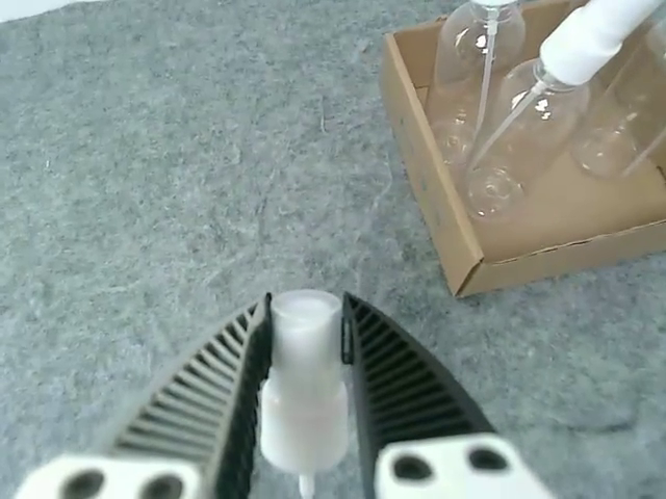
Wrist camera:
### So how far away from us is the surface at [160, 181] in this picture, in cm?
31.5 cm

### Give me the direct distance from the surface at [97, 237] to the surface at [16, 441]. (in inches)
4.8 in

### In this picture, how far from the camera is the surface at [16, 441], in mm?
250 mm

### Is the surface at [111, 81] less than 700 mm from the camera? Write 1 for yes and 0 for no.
1

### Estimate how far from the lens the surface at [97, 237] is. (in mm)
300 mm

